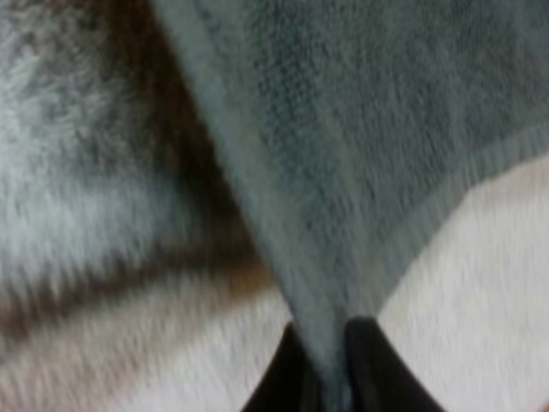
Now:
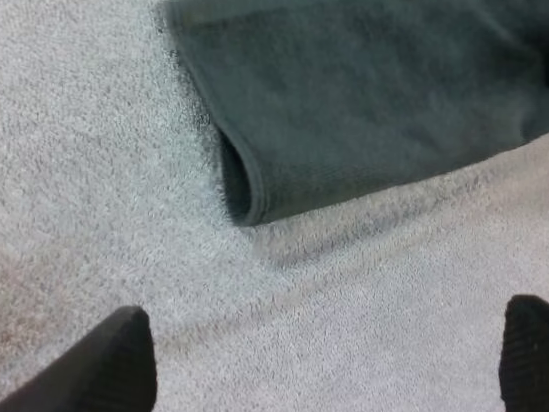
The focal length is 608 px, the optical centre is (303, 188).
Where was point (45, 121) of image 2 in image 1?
out of view
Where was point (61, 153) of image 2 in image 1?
out of view
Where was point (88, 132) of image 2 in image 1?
out of view
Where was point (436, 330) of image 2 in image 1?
[531, 240]
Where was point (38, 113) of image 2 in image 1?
out of view
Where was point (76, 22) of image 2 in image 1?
out of view
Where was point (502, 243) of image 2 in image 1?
out of view
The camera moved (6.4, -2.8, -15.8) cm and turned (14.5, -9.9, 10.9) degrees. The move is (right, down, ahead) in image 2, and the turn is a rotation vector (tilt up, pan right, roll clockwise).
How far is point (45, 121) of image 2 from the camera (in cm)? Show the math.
Match in image 1: out of view, so can't triangulate
Depth by eye ≈ 28.3 cm
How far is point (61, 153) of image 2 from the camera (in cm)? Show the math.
Match in image 1: out of view, so can't triangulate
Depth by eye ≈ 28.4 cm
